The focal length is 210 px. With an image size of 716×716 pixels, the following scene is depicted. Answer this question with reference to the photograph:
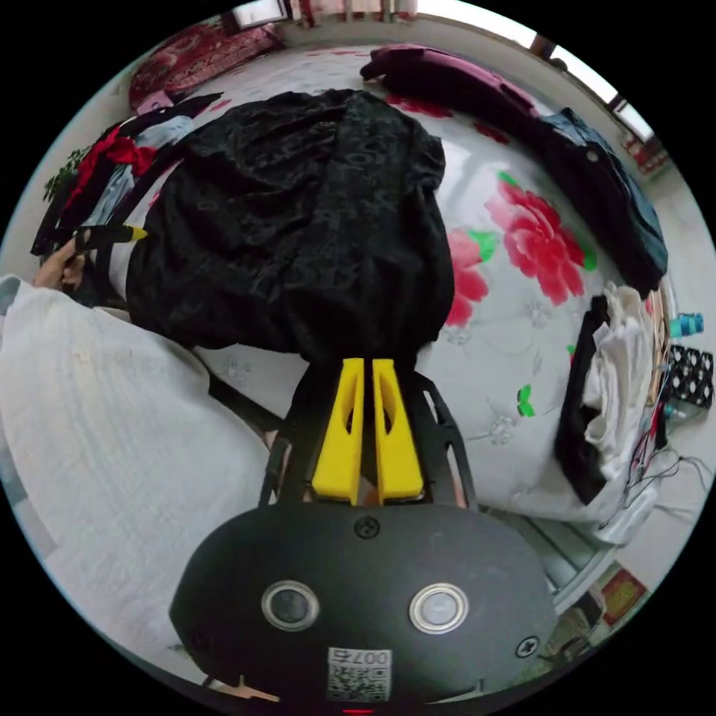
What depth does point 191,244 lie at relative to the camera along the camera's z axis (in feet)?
0.652

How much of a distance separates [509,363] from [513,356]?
0.036ft

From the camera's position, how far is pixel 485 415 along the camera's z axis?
0.218 metres

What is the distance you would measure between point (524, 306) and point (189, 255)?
17.39 inches

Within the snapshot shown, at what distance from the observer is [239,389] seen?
0.230m

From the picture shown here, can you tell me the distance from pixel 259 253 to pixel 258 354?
12.0 centimetres

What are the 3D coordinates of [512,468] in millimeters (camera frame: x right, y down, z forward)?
(207, 140, 217)

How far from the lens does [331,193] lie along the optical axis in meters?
0.216

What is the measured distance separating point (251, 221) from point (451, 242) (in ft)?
0.854

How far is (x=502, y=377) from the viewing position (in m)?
0.220

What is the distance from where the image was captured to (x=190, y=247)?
0.643ft

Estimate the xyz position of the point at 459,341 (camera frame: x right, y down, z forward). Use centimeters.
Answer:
(11.4, -2.7, 22.2)

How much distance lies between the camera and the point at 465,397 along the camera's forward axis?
0.219 metres

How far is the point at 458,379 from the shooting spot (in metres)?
0.220

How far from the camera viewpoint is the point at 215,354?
22.9 cm

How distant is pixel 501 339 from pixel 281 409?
27.7 cm

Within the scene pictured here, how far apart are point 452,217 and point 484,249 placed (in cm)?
6.1

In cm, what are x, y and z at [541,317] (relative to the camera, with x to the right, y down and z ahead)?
(25.6, -6.6, 22.2)
